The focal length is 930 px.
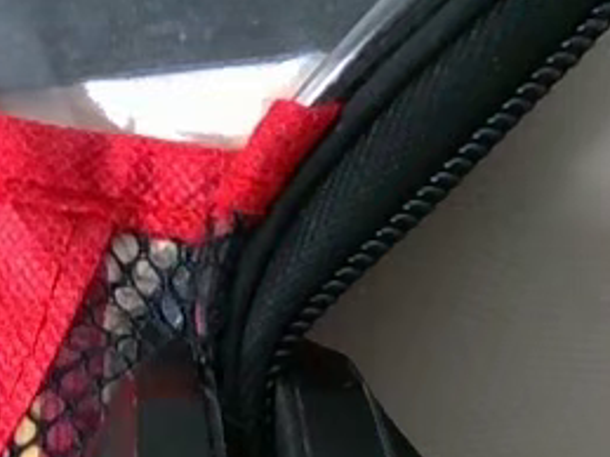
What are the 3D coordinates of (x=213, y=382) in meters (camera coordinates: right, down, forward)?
(-0.008, 0.013, 0.079)

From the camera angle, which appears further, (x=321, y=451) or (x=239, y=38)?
(x=239, y=38)

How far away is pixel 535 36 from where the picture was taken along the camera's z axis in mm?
82

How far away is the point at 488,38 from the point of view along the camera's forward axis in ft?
0.263

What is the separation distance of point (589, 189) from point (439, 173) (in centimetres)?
1.7

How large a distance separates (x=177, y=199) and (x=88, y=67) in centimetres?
3.0

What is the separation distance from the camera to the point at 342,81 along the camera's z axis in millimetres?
80

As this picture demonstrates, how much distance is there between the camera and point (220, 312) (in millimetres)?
81

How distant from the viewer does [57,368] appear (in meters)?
0.093

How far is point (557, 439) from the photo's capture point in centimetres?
9.5

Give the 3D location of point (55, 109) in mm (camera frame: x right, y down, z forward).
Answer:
(-30, -15, 111)

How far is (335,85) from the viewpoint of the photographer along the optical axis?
0.263ft

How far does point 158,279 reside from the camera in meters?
0.089

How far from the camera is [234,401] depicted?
0.261 feet

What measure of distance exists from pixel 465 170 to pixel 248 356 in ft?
0.081

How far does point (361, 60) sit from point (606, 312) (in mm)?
34

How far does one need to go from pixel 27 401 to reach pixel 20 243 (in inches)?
0.67

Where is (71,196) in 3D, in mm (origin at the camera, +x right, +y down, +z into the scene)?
(-24, -3, 95)
